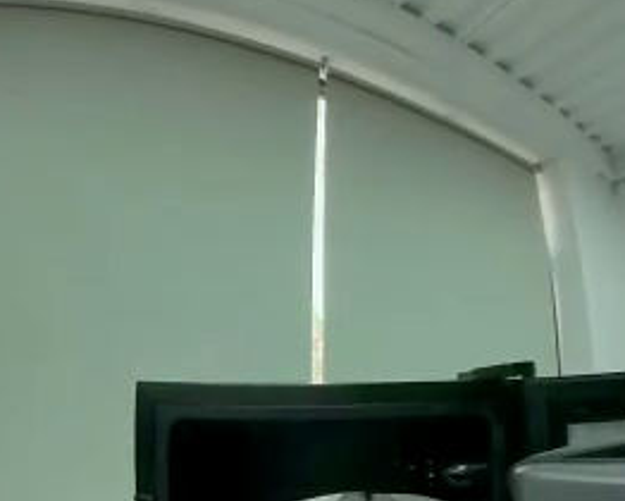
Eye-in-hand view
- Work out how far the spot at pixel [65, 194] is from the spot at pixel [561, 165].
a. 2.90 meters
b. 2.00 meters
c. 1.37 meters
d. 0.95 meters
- a
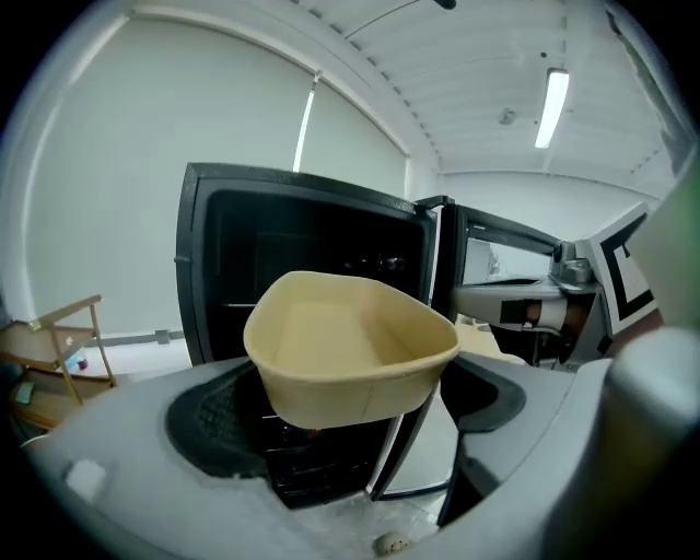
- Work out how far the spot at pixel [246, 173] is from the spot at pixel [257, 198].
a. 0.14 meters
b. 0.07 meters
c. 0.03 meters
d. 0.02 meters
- c
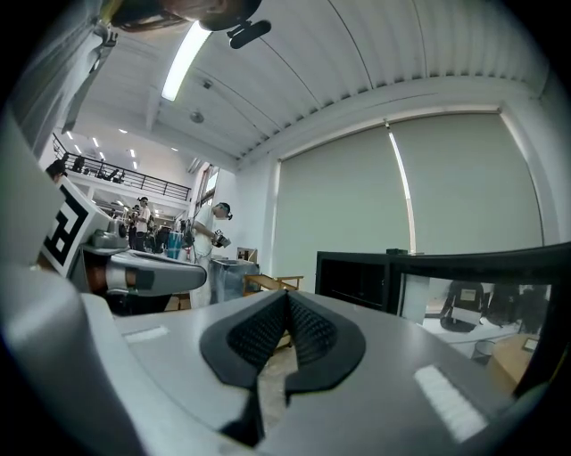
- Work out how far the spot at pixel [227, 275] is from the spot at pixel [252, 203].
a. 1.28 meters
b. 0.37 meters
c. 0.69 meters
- a
